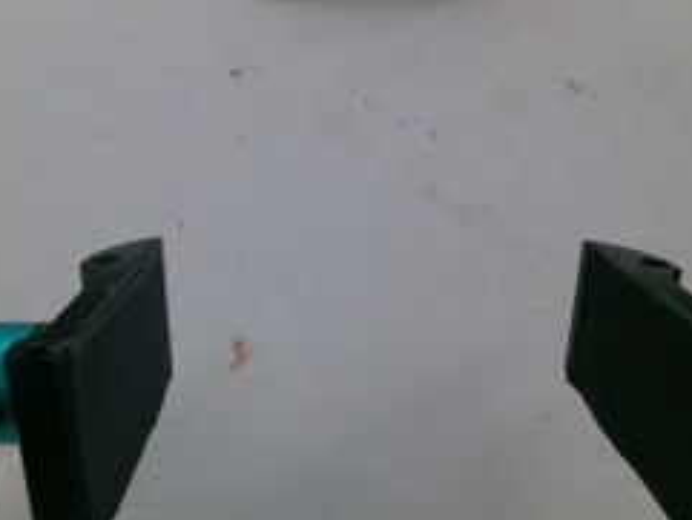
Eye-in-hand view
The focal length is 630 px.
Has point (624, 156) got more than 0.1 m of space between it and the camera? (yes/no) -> yes
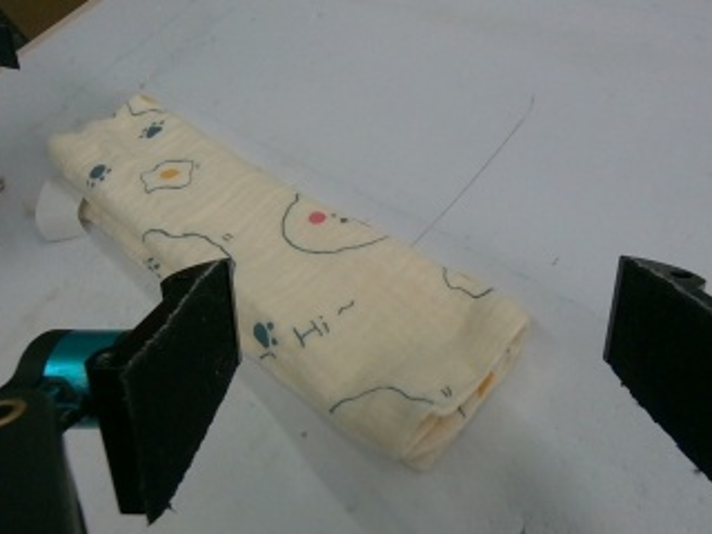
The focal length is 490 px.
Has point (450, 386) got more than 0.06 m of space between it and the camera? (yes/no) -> yes
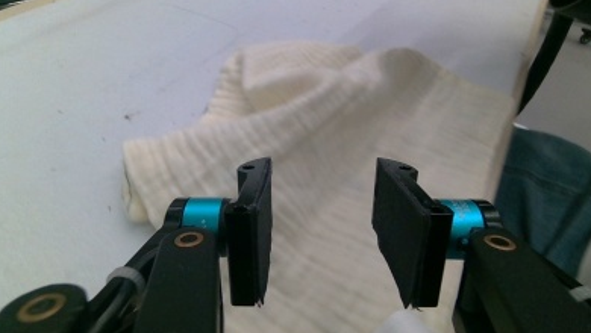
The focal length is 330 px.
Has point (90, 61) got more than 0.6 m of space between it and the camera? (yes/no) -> no
